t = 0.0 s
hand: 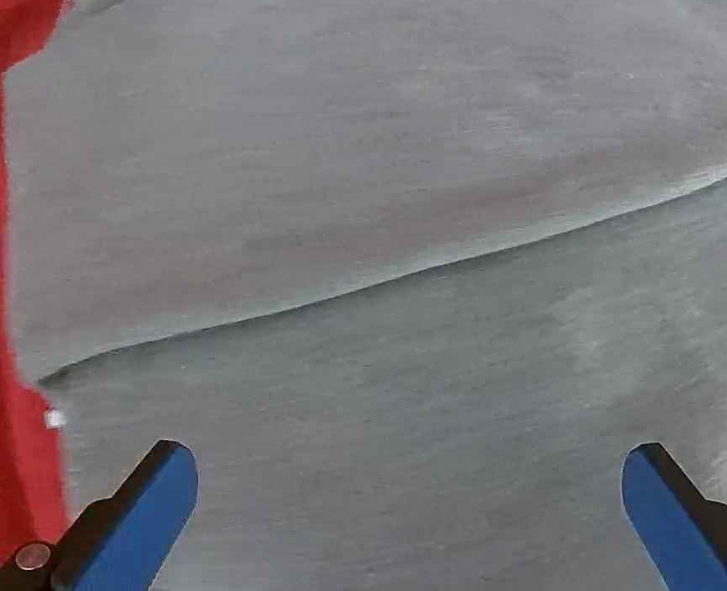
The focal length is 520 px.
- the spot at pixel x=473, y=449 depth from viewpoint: 133 mm
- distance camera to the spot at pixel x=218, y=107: 161 mm
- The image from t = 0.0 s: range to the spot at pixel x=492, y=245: 142 mm
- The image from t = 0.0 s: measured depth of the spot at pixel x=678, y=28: 146 mm
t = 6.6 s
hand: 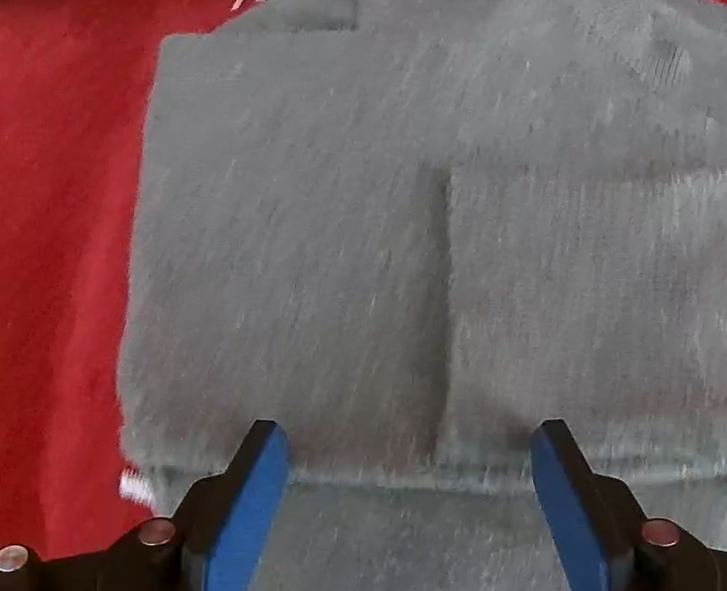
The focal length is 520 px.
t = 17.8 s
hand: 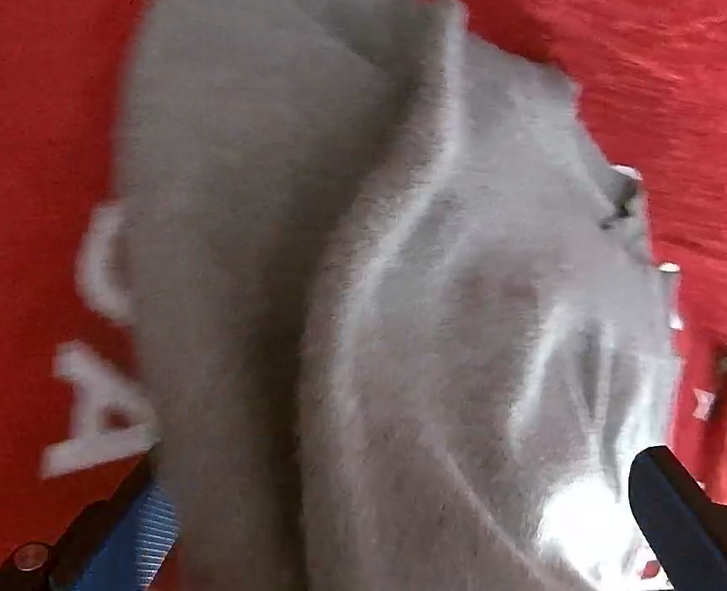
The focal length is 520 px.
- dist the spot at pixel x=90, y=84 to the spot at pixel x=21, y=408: 88 mm
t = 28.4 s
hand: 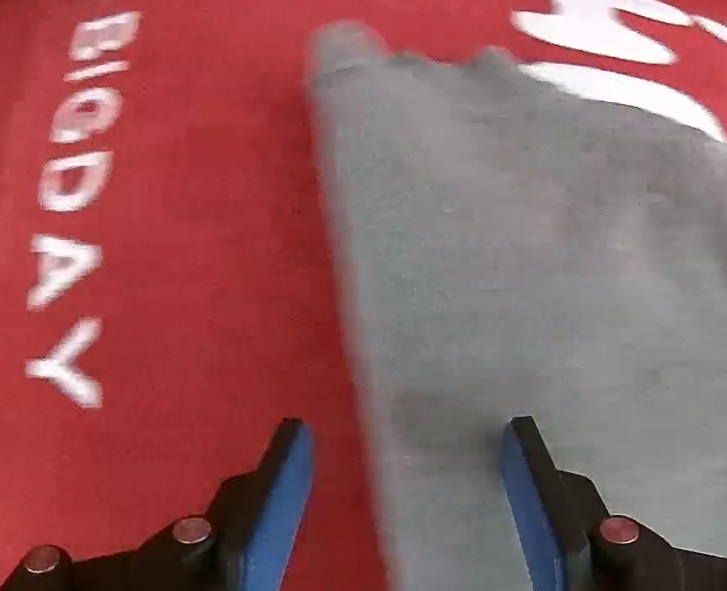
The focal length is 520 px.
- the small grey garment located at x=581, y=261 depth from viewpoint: 150 mm
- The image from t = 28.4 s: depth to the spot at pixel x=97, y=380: 182 mm
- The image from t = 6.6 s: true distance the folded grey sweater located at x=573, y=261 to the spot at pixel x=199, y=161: 123 mm
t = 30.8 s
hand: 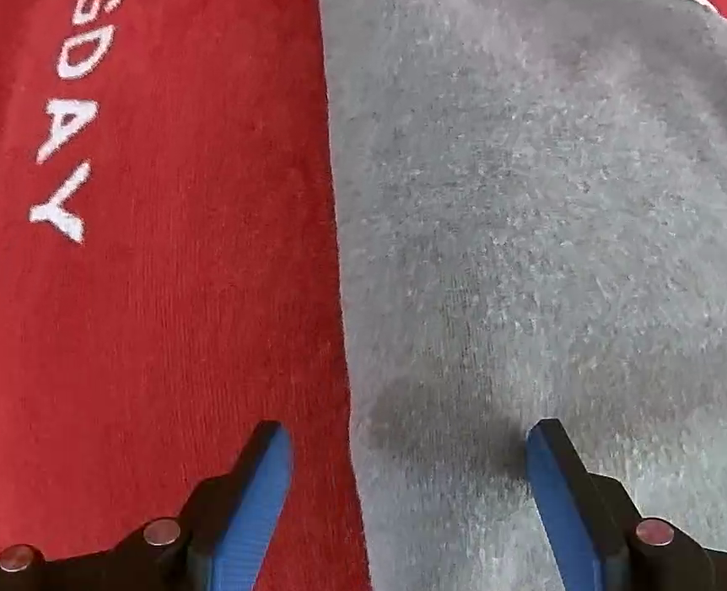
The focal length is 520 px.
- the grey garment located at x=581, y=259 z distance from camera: 130 mm
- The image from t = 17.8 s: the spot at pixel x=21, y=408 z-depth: 112 mm
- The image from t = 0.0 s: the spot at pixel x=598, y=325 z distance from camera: 134 mm
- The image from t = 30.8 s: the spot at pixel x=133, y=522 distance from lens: 172 mm
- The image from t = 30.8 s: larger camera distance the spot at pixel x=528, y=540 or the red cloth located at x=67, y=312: The red cloth located at x=67, y=312
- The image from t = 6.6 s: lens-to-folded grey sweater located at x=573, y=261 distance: 146 mm
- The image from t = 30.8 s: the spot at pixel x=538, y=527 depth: 125 mm
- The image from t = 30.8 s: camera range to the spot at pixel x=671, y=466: 132 mm
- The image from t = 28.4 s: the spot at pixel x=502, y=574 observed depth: 118 mm
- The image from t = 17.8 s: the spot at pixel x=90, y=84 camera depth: 120 mm
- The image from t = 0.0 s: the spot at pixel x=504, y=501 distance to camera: 130 mm
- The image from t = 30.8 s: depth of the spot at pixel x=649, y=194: 136 mm
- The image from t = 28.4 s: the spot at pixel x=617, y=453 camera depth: 130 mm
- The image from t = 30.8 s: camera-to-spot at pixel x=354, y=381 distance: 140 mm
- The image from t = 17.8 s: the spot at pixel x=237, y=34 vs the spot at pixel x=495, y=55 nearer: The spot at pixel x=237, y=34
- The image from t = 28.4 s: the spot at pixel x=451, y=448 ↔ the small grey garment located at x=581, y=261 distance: 70 mm
